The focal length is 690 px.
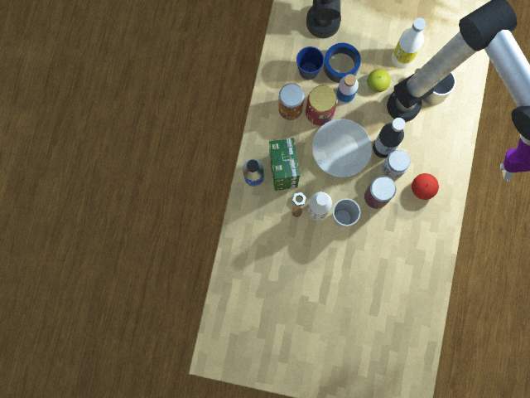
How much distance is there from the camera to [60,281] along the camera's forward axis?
8.741 ft

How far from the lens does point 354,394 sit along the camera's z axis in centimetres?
177.1

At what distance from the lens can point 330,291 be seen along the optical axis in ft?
5.962

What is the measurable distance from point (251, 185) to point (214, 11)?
4.108 feet

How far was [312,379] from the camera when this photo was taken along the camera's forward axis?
70.02 inches

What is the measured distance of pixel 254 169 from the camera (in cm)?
173.3

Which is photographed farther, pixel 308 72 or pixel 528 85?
pixel 308 72

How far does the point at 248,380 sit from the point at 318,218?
1.497 feet

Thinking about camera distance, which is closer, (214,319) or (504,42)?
(504,42)

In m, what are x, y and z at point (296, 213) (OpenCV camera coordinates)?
(0.085, 0.038, 1.826)

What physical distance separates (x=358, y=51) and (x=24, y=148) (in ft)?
4.970

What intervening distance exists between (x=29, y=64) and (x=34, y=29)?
5.97 inches

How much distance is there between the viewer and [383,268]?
1.826 meters

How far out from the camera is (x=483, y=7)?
4.072ft

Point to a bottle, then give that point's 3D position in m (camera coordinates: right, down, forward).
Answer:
(347,89), at (0.216, -0.288, 1.807)

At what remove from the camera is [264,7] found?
9.358 feet

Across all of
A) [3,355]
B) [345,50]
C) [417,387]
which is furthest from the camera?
[3,355]

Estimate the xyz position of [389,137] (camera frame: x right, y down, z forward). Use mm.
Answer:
(311, -154, 1717)
